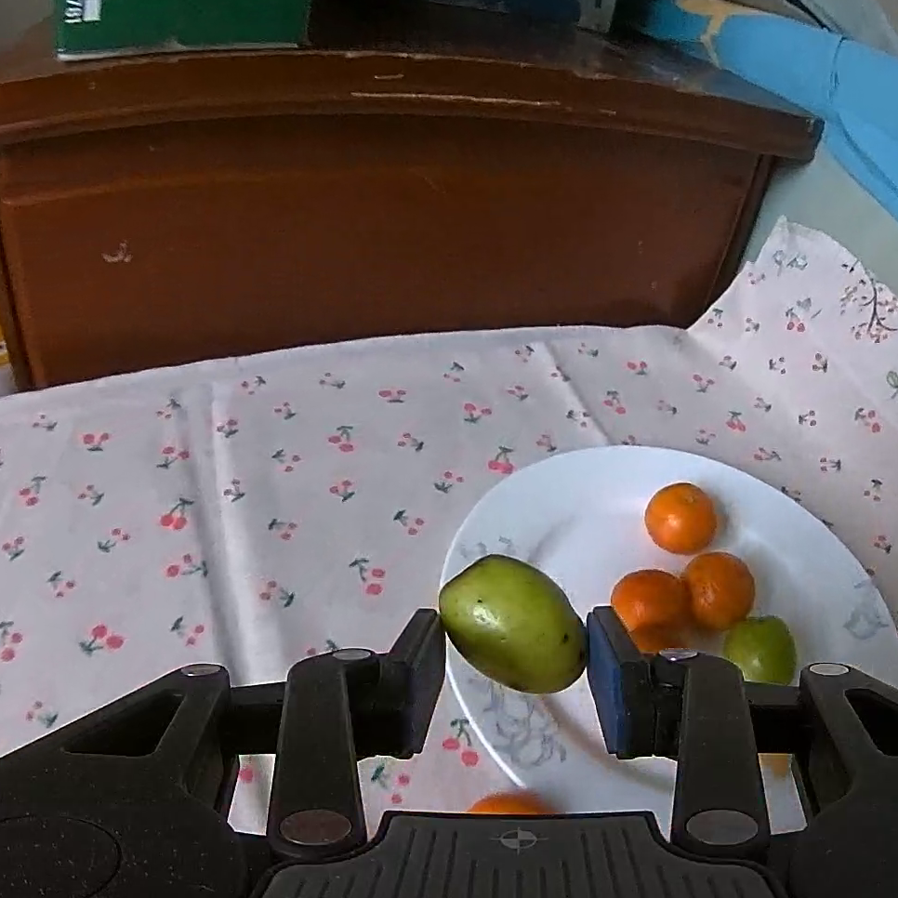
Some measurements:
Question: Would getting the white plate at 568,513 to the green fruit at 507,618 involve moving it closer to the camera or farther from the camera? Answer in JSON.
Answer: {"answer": "closer"}

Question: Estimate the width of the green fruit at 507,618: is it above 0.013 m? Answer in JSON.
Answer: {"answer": true}

